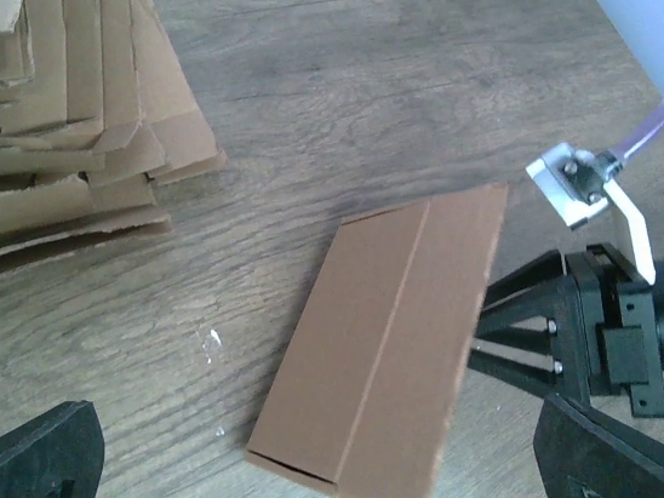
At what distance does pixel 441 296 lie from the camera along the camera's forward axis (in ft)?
0.80

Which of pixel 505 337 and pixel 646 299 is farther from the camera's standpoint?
pixel 505 337

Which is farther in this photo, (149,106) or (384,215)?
(149,106)

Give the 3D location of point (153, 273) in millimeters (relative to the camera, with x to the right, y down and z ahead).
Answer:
(-126, 17, 331)

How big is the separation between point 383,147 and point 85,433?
382mm

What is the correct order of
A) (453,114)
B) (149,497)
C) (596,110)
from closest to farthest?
(149,497)
(453,114)
(596,110)

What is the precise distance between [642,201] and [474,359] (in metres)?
0.38

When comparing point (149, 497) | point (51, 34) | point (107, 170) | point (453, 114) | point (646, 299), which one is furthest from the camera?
point (453, 114)

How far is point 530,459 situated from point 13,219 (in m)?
0.40

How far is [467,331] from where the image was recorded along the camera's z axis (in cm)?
21.6

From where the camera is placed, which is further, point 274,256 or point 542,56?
point 542,56

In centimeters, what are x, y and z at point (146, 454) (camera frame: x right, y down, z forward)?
(-11.7, 12.9, 29.1)

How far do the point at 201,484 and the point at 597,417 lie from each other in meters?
0.28

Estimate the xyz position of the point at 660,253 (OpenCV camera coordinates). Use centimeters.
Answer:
(34.1, 0.5, 49.9)

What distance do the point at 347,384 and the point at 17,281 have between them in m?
0.23

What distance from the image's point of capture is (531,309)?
23.6cm

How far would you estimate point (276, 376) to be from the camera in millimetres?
320

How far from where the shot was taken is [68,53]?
34.1 centimetres

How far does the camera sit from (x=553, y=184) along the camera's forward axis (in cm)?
24.0

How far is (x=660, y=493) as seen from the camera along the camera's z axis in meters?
0.06

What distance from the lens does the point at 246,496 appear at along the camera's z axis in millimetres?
301

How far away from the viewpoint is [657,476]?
0.06m

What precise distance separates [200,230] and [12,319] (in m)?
0.13
